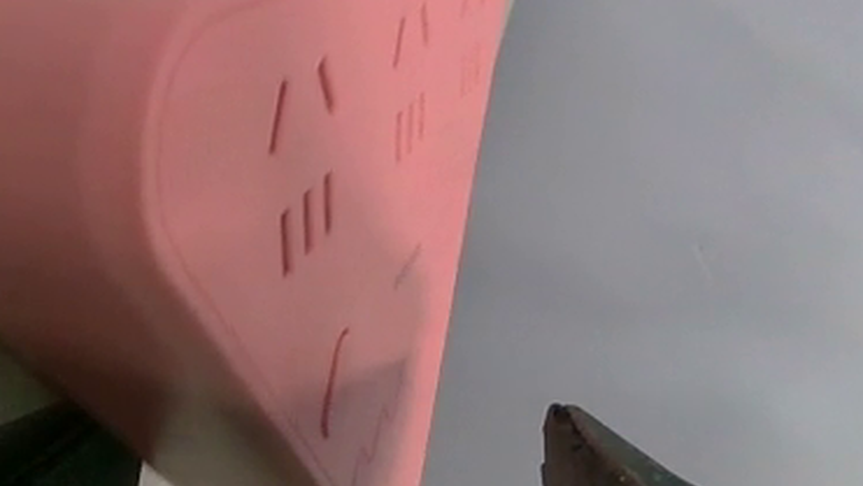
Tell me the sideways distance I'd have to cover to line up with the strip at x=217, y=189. Left 0.8 cm.
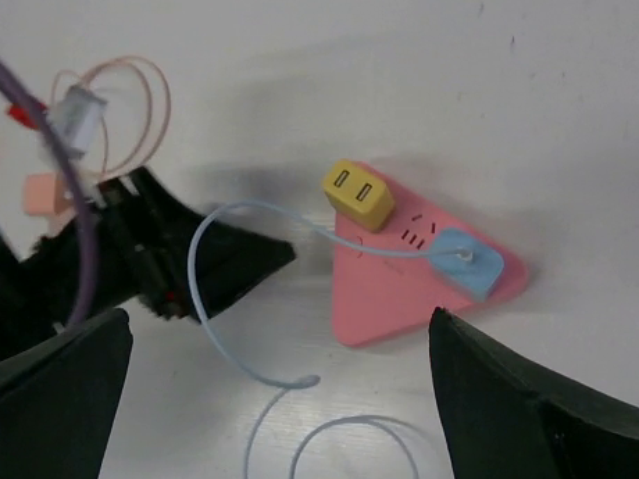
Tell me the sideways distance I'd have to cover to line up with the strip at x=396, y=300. Right 7.3 cm.
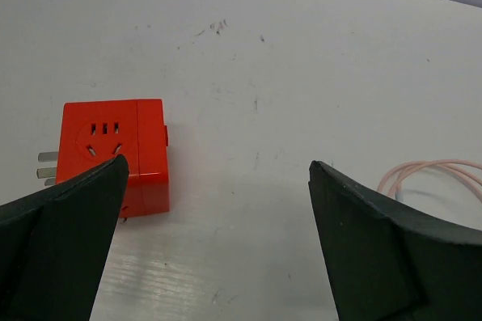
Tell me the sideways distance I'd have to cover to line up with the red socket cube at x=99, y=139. Left 7.0 cm.
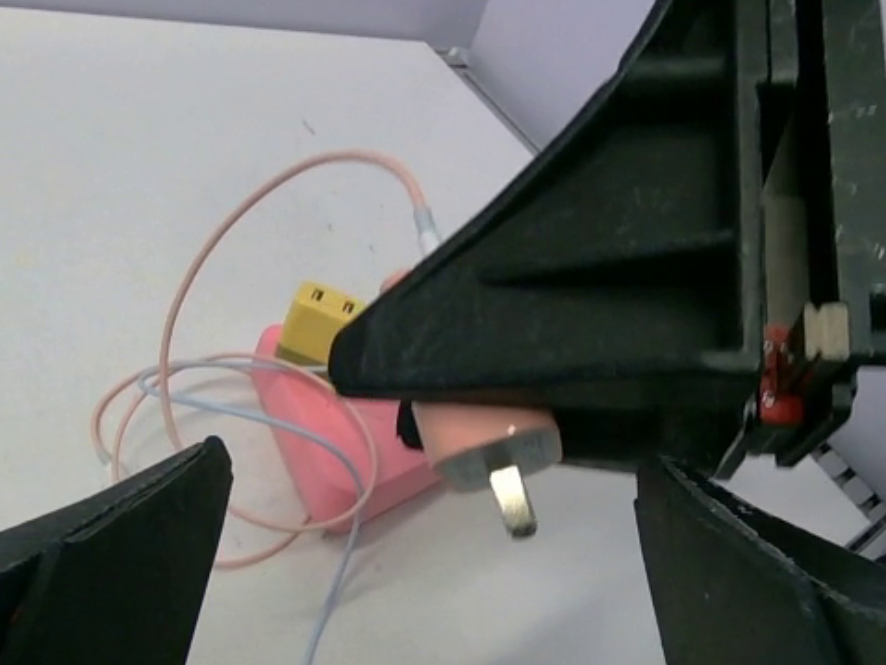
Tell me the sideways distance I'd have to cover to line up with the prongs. Right 1.7 cm.
